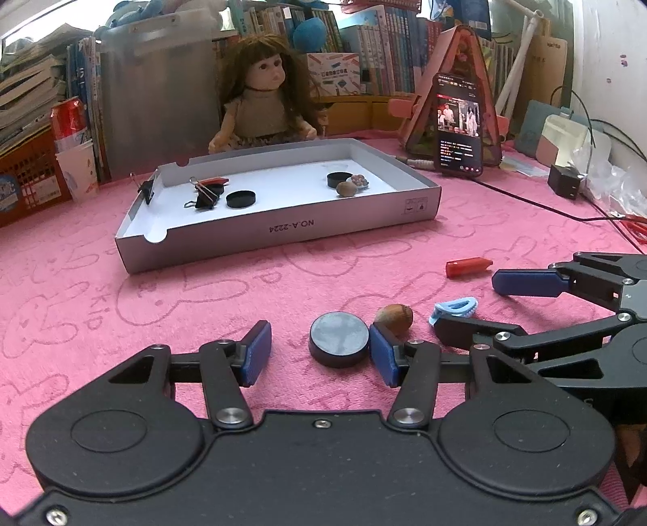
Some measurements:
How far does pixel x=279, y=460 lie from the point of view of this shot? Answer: 0.047 meters
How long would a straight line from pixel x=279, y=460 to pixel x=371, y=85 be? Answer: 0.684 meters
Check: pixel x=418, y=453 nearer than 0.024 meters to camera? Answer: no
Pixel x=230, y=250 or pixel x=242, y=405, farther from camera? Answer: pixel x=230, y=250
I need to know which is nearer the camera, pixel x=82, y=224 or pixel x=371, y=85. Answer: pixel x=82, y=224
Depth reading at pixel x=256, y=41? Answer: 0.383 meters
